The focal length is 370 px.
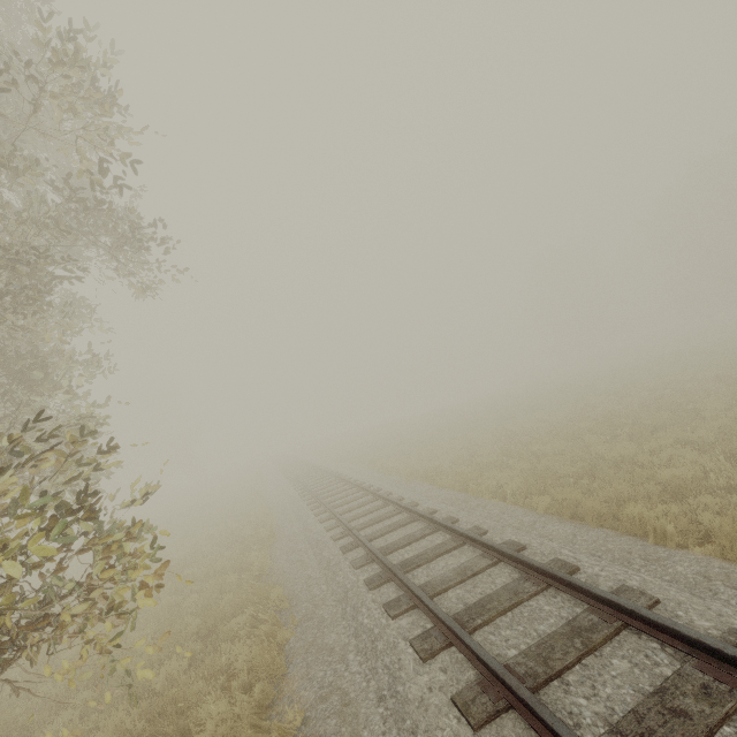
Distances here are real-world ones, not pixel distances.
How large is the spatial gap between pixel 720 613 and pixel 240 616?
25.2 ft

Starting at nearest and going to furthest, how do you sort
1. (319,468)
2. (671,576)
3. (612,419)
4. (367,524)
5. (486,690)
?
(486,690) < (671,576) < (367,524) < (612,419) < (319,468)

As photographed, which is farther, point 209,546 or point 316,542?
point 209,546

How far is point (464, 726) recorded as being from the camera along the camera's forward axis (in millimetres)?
3367

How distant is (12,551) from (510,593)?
5.31 m

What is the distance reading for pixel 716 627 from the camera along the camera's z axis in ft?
11.6

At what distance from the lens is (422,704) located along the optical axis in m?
3.77

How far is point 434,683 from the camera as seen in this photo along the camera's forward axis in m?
3.95

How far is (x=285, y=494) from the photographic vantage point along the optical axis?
1958 centimetres

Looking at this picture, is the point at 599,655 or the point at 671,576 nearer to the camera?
the point at 599,655

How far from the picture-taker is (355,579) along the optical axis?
693 cm

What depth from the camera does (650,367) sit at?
23.2 metres

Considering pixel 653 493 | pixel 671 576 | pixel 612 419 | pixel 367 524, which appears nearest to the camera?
pixel 671 576

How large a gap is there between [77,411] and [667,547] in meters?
9.78

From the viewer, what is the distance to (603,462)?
10.4 metres

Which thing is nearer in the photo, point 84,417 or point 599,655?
point 599,655

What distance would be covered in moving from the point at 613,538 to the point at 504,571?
74.4 inches

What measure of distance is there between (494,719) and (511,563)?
254cm

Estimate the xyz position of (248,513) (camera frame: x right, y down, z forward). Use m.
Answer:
(-5.81, 6.98, 17.80)

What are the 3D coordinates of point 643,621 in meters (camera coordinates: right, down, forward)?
(2.79, 2.57, 3.74)

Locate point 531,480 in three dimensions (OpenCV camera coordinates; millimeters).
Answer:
(4104, 2828, 9281)
